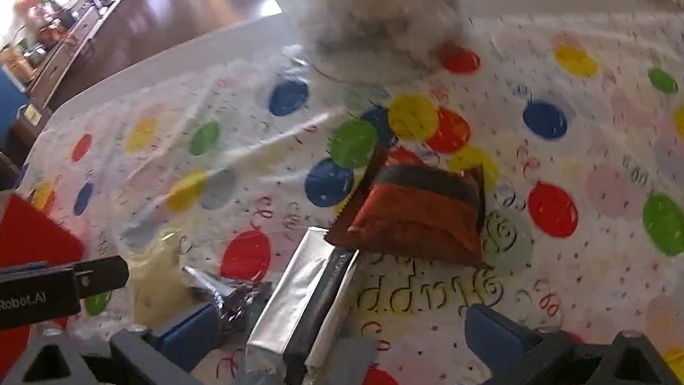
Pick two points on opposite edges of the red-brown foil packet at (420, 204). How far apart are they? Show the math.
Physical size ≈ 8.7 cm
Opposite edges: (352, 195), (483, 214)
Apparent size = √((483 - 352)² + (214 - 195)²) = 132 px
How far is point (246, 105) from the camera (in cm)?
39.1
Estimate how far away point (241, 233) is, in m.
0.31
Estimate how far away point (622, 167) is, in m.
0.26
